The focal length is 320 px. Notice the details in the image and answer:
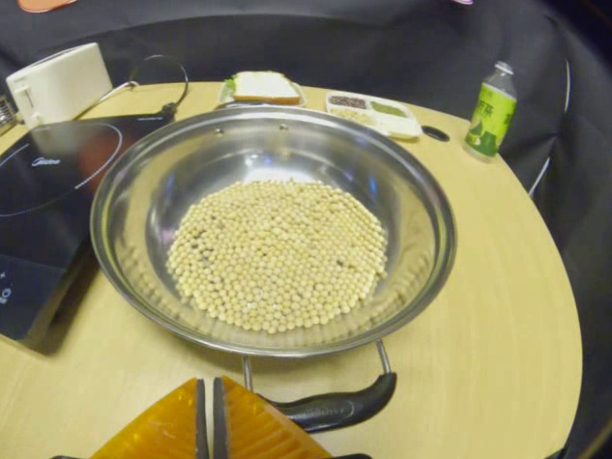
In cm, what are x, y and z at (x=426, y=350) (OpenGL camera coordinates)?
(10.3, -10.1, -21.9)

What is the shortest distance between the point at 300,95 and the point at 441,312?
45.0 centimetres

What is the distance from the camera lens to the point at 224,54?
0.635 meters

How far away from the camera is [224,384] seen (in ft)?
0.392

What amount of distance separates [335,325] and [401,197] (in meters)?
0.144

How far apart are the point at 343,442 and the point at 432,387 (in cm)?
8.2

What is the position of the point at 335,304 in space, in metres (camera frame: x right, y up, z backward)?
(0.024, -0.061, -0.221)

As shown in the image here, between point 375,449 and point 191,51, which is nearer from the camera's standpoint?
point 375,449

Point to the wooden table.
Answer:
[482,370]

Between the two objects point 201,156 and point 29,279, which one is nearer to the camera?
point 29,279

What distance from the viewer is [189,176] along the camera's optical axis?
0.276 metres

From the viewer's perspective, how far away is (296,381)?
0.186 metres

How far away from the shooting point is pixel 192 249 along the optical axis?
0.775 ft

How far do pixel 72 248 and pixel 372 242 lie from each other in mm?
242

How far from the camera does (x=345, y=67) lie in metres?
0.669

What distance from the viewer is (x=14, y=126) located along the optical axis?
0.430 m

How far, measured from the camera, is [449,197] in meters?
0.376

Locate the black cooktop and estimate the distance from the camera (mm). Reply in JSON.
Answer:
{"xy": [18, 215], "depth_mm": 190}
